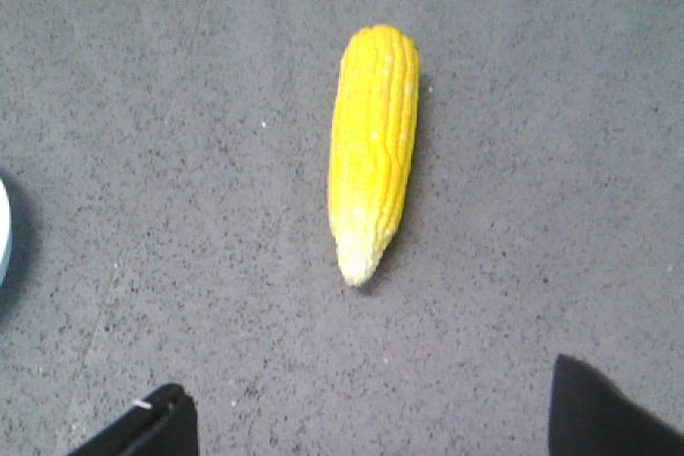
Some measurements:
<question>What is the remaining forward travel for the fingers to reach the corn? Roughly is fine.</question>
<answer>It's 9 inches.</answer>
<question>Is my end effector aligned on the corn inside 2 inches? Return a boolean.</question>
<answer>True</answer>
